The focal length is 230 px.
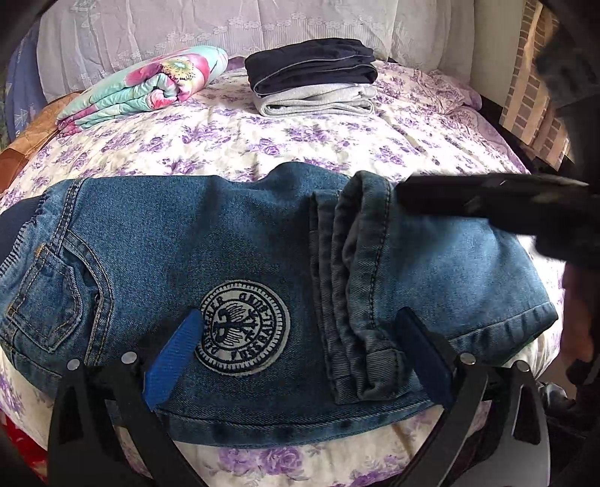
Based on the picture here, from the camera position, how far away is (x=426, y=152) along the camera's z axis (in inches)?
12.56

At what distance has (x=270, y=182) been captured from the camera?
0.500 feet

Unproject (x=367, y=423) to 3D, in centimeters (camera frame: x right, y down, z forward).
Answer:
(3.2, 8.1, 7.9)

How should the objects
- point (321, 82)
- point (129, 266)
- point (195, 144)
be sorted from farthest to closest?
point (321, 82)
point (195, 144)
point (129, 266)

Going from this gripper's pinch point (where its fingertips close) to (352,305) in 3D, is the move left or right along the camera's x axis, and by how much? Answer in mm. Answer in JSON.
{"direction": "right", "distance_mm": 25}

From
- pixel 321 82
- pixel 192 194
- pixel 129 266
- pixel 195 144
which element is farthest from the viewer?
pixel 321 82

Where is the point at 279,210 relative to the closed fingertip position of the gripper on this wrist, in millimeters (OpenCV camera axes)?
(-11, -56, 5)

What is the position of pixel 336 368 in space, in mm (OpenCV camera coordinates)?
(17, 54, 90)

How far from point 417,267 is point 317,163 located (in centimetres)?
17.4

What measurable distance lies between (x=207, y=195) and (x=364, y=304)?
109 mm

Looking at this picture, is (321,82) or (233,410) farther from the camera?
(321,82)

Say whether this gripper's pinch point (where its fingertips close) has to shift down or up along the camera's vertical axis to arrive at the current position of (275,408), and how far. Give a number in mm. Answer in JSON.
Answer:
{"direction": "down", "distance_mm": 33}

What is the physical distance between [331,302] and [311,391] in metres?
0.043

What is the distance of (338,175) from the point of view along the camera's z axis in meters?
0.163

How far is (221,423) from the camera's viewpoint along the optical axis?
0.070 meters

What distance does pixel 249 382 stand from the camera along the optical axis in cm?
8.5

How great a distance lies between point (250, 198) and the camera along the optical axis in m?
0.137

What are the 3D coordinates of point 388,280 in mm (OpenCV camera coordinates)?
(44, 17, 105)

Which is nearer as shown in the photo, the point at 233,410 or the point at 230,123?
the point at 233,410

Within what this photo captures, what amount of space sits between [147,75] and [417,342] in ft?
1.941

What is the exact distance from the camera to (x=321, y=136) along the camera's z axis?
0.974 ft

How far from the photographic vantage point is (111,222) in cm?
10.1

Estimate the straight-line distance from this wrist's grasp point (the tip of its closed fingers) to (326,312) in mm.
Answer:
29

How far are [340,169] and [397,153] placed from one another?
114mm

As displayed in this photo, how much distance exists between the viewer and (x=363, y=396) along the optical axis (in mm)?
81

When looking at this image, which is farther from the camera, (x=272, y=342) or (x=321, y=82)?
(x=321, y=82)

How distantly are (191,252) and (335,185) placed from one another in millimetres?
103
